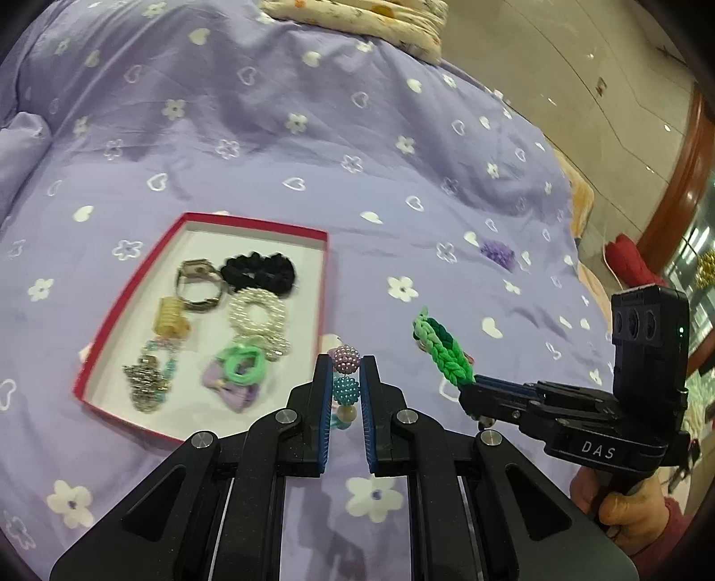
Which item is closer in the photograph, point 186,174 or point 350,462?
point 350,462

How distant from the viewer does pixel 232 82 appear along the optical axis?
13.99 inches

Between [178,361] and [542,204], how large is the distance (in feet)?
3.022

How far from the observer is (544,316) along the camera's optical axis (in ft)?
1.334

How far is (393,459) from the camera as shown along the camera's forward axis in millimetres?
65

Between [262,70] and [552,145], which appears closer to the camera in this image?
[262,70]

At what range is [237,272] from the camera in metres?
0.282

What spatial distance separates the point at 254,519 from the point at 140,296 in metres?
0.294

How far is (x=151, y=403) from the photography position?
6.97 inches

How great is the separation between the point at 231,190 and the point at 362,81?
364 millimetres

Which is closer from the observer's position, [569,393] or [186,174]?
[569,393]

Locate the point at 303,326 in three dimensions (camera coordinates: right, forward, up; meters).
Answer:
(-0.043, 0.281, -0.034)

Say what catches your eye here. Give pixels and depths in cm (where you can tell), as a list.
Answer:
- beaded bracelet (346, 359)
- red tray (325, 267): 32.0 cm

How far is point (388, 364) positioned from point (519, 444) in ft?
0.580

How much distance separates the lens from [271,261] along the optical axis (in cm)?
31.4

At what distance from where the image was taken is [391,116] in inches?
19.94

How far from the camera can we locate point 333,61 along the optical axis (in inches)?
16.27

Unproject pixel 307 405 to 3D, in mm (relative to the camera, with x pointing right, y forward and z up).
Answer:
(-12, 86, -37)
